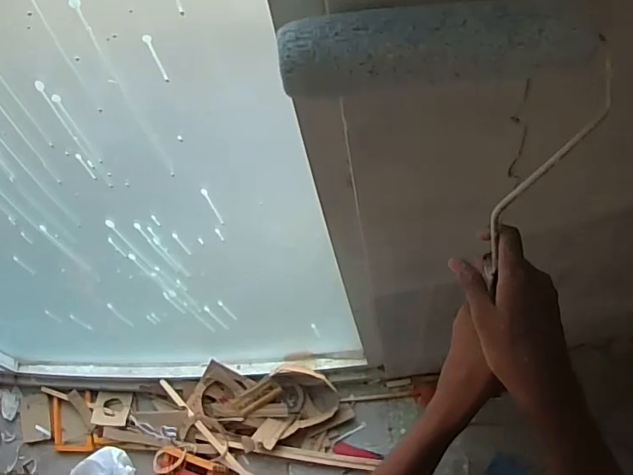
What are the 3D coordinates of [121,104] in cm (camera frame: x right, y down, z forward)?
(-21.5, -13.7, 52.9)

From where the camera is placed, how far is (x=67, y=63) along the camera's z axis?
0.47m

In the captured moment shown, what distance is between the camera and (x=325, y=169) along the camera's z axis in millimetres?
558

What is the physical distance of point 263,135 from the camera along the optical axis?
58.9cm

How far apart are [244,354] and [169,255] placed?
0.72 metres

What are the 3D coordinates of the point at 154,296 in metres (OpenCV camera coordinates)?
(-0.337, 0.128, 1.050)

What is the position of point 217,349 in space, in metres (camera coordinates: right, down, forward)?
(-0.284, 0.320, 1.456)

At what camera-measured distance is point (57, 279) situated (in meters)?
0.97

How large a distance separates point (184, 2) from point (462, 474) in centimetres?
139.1

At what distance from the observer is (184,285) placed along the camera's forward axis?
3.237ft

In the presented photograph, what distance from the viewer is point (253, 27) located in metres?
0.45

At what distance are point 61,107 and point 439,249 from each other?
498 millimetres

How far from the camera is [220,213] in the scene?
752 millimetres

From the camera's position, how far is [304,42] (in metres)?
0.33

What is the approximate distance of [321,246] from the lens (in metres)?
0.85
